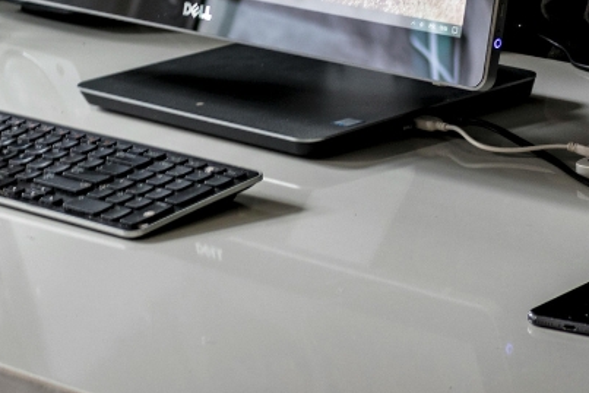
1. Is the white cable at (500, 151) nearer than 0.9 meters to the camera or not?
Nope
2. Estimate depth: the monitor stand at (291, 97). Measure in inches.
About 69.2 inches
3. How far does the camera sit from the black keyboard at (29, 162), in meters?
About 1.594 meters
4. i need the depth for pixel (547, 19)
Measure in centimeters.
About 199.3 centimeters
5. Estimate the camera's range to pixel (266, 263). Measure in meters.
About 1.461 meters
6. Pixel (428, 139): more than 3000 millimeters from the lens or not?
Nope
